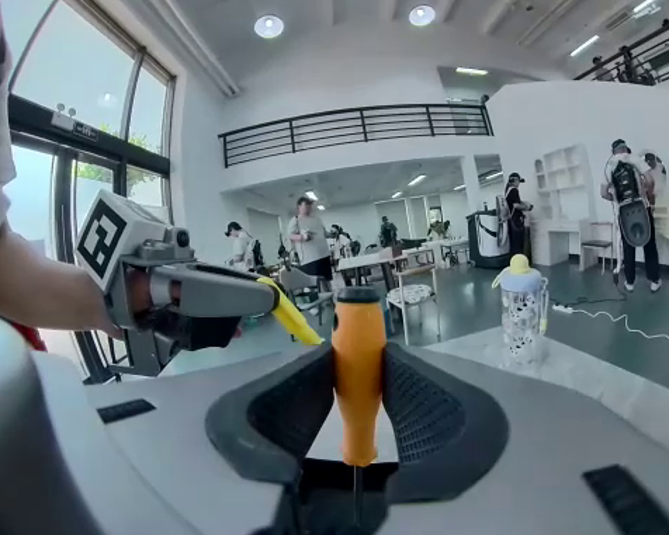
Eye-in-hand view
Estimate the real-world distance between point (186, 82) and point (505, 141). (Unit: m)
6.49
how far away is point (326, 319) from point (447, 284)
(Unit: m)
2.06
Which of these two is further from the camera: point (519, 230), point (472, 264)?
point (472, 264)
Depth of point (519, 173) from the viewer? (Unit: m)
3.06
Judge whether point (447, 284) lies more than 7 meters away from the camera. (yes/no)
No
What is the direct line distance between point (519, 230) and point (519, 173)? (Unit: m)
1.40
